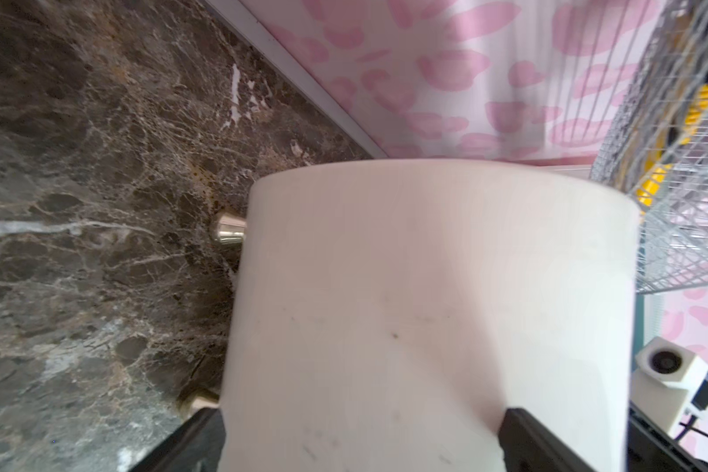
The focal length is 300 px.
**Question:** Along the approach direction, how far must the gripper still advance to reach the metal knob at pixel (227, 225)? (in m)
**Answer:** Approximately 0.152 m

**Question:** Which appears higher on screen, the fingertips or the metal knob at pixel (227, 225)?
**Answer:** The metal knob at pixel (227, 225)

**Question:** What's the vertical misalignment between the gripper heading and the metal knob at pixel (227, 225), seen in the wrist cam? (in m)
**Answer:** 0.004 m up

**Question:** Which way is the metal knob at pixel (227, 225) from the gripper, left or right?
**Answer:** Left

